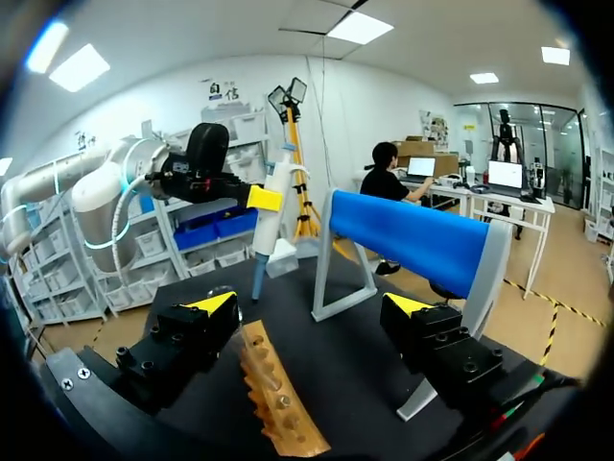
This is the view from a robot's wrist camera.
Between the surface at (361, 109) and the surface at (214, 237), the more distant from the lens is the surface at (361, 109).
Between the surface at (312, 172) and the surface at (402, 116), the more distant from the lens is the surface at (402, 116).
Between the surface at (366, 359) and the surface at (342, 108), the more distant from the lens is the surface at (342, 108).
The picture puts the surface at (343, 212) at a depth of 0.32 m.
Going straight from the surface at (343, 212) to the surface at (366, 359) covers 0.26 m.
